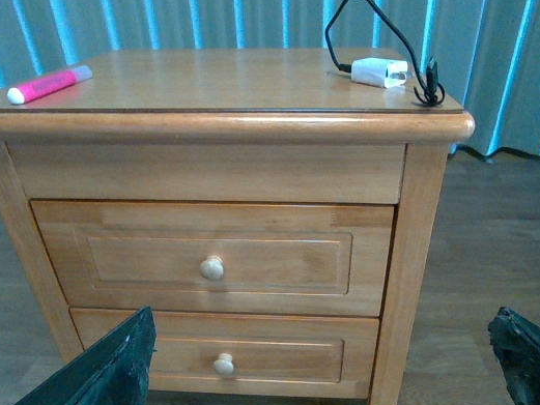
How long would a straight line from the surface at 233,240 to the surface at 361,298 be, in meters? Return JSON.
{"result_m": 0.156}

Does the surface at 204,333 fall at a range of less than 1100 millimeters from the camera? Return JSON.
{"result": true}

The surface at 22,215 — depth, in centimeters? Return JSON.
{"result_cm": 43.5}

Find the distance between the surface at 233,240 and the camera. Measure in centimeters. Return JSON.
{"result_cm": 42.8}

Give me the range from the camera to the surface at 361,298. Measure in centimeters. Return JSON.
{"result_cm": 45.1}

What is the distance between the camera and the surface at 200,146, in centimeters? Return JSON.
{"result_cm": 37.8}

